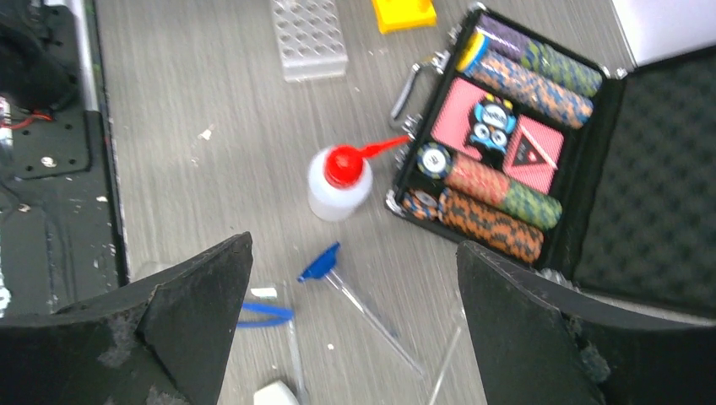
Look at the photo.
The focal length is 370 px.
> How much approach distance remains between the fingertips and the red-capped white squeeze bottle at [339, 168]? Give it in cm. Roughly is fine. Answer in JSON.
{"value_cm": 12}
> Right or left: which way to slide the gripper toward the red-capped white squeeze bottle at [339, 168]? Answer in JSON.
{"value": "left"}
